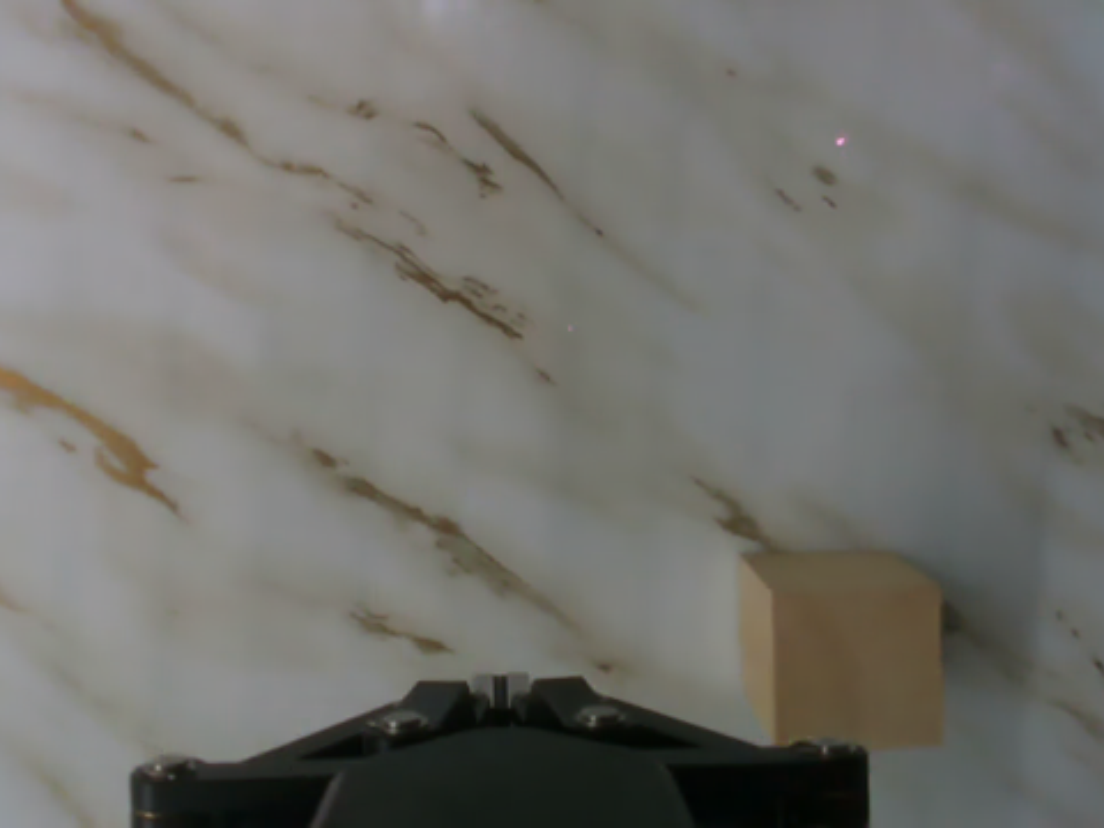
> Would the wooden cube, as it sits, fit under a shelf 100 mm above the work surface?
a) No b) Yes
b)
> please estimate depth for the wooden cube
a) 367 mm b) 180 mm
a)
